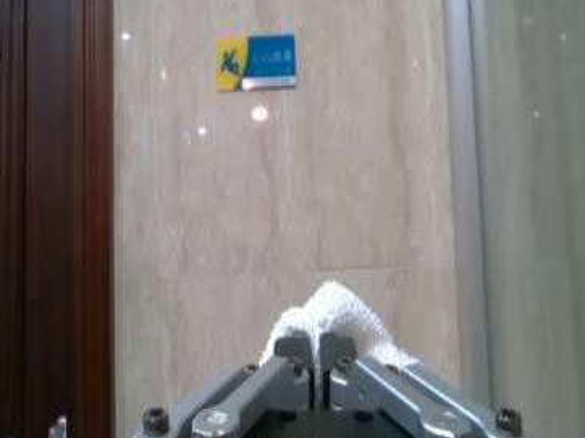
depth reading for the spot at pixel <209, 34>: 0.798 metres
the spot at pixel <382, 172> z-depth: 0.792 metres
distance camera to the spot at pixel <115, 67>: 0.794 metres
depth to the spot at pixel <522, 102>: 0.749 metres
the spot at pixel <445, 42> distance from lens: 0.797 metres
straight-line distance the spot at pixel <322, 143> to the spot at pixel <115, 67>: 0.333 metres
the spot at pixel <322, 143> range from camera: 0.793 metres
